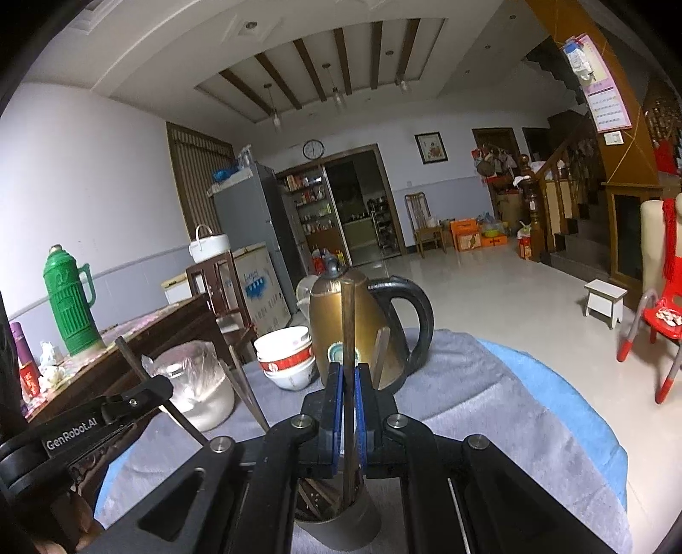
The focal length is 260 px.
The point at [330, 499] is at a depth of 0.2 m.
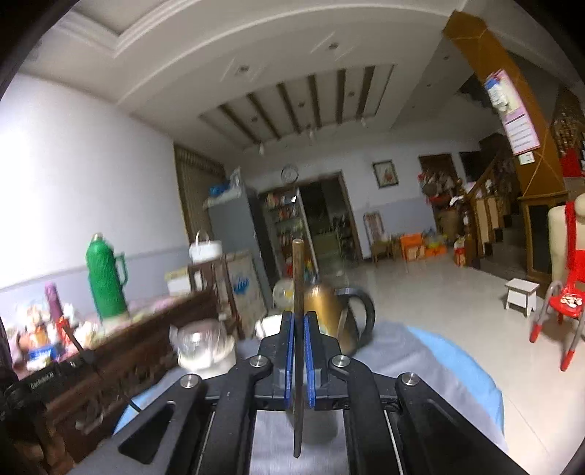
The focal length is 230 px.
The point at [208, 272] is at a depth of 1.7 m.
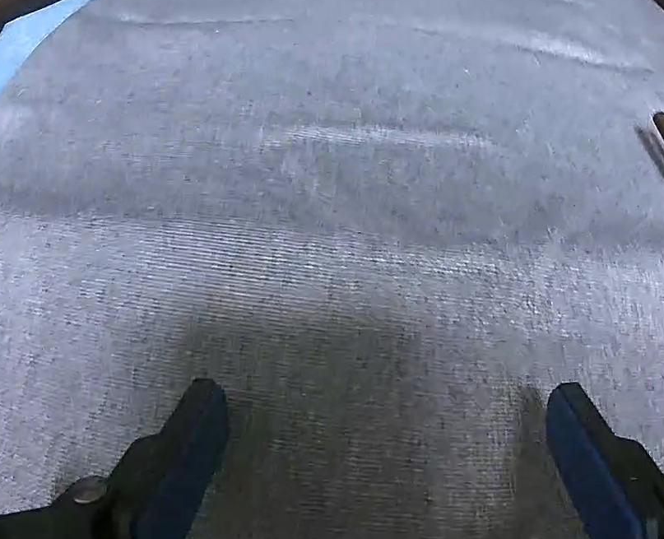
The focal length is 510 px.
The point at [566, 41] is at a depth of 0.3 m.
